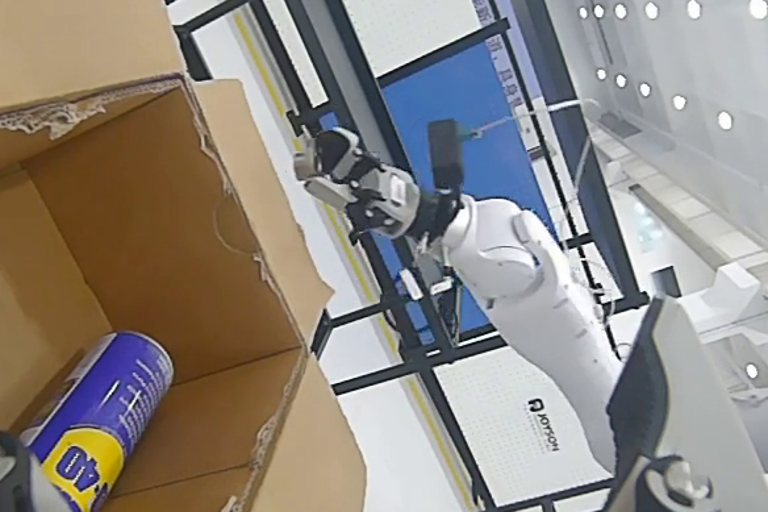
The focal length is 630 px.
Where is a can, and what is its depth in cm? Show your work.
Location: (108, 399)
Opposite edges: (58, 395), (137, 444)
Apparent size = sqrt((137 - 58)**2 + (444 - 395)**2) = 93 px
Real size ~ 5.7 cm
Distance = focal length * real size / apparent size = 630 * 5.7 / 93 = 38.6 cm
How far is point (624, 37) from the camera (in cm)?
601.4
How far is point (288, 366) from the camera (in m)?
0.479
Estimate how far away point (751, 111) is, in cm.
528.7
